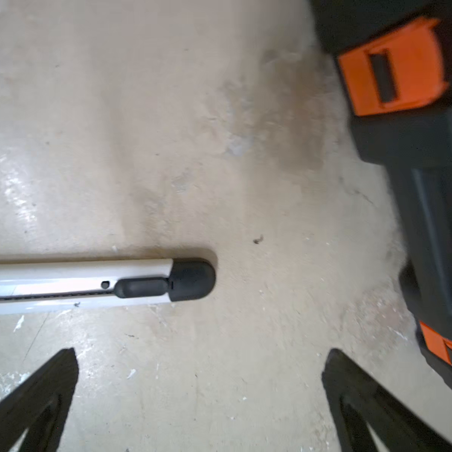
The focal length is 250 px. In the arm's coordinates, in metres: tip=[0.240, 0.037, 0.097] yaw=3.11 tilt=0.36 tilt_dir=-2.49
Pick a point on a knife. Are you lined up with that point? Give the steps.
Knife: at (67, 287)
Going straight down, the gripper lands at: (172, 280)
Offset right in the picture: about -0.061 m
Offset up in the picture: about 0.002 m
Picture right, in the arm's axes = (cos(yaw), sin(yaw)) = (cos(3.11), sin(3.11)) = (-1.000, 0.032)
Picture up, in the arm's axes = (-sin(yaw), cos(yaw)) = (-0.032, -1.000)
Move = offset right * picture right + offset up * picture up = -0.061 * (-1.000, 0.032) + 0.002 * (-0.032, -1.000) = (0.061, -0.004) m
New position = tip + move = (0.240, 0.037) + (0.061, -0.004) = (0.301, 0.033) m
Distance to move = sqrt(0.061^2 + (-0.004)^2) = 0.061 m
Lined up (within 0.02 m)? 0.061 >= 0.02, so no
